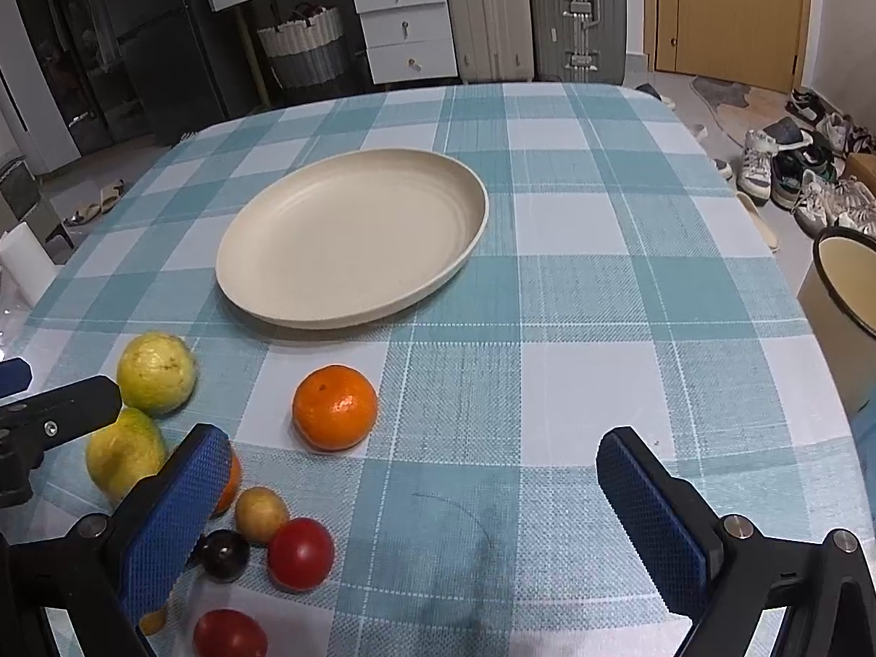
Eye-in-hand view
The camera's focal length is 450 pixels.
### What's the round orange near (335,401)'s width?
3.9cm

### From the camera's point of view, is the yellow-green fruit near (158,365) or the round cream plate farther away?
The round cream plate

